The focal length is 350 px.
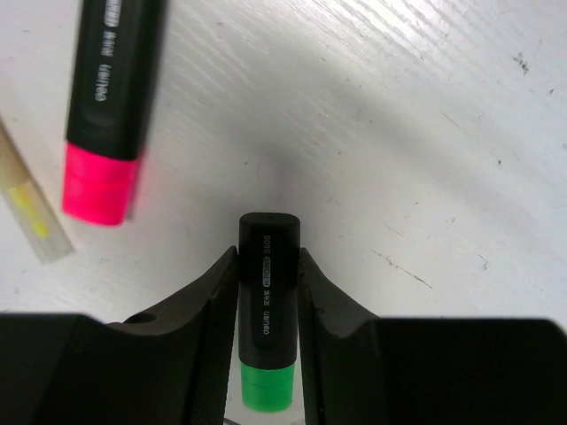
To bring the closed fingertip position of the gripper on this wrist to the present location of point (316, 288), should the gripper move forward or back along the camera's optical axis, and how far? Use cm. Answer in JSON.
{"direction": "back", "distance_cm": 4.9}

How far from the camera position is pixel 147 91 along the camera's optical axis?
0.421 ft

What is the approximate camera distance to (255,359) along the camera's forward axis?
5.76 inches

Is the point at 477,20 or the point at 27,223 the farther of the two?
the point at 27,223

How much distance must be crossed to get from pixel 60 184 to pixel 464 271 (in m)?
0.191

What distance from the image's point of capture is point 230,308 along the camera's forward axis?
4.47 inches

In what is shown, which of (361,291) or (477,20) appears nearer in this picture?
(477,20)

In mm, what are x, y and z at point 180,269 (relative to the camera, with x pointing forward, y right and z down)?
(173, -52, 26)

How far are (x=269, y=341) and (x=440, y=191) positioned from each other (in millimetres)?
96

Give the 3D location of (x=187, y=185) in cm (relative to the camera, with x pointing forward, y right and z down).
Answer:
(15.1, -4.2, -1.4)

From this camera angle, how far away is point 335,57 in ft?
0.410

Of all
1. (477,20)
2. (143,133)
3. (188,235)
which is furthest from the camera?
(188,235)

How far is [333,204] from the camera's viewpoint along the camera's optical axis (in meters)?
0.152

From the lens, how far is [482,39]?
120mm

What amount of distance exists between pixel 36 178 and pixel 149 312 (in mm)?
113

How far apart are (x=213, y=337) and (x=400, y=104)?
0.106 metres

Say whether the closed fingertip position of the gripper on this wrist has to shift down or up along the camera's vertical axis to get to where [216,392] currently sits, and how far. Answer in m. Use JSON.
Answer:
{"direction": "down", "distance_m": 0.029}

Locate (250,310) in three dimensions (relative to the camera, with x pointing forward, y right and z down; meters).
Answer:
(0.143, -0.014, 0.038)

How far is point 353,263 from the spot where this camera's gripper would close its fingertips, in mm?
44

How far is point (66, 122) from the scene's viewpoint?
128 mm

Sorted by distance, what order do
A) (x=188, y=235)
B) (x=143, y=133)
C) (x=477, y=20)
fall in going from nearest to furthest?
(x=477, y=20), (x=143, y=133), (x=188, y=235)

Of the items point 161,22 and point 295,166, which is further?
point 295,166

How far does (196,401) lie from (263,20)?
0.388 feet

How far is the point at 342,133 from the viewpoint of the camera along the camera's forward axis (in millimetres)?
138

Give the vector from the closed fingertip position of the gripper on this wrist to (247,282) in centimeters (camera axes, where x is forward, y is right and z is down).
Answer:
(-0.8, -0.8, 1.0)

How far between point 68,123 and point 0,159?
0.041 m

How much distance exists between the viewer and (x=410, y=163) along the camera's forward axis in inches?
5.59
